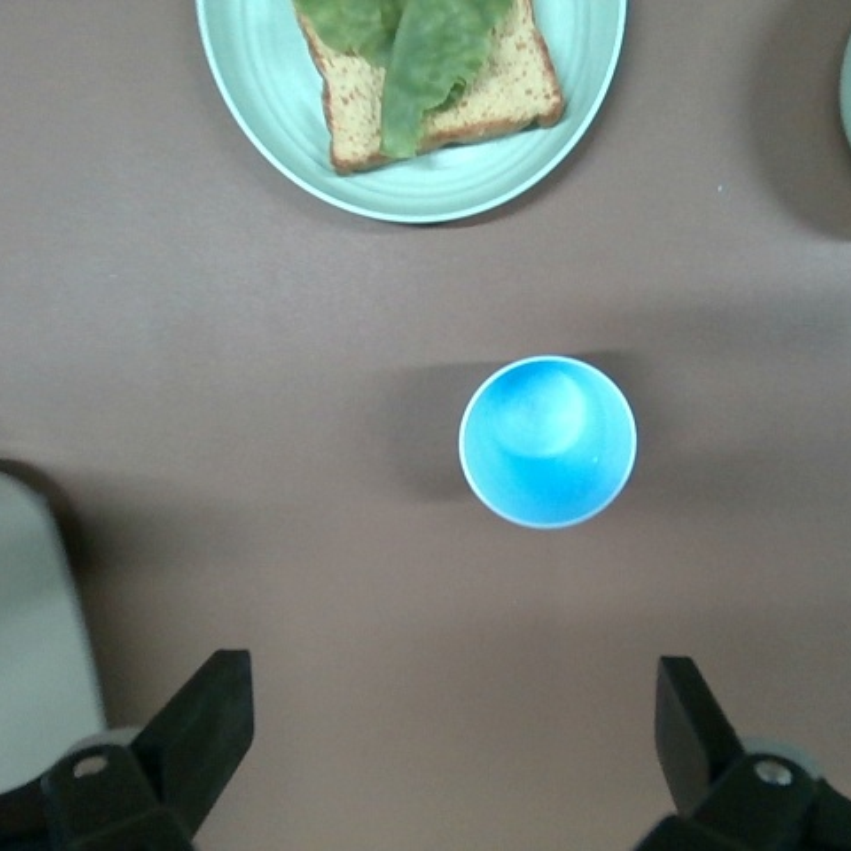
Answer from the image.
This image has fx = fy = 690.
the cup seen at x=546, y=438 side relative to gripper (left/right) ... Right
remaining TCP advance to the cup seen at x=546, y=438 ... 9 inches
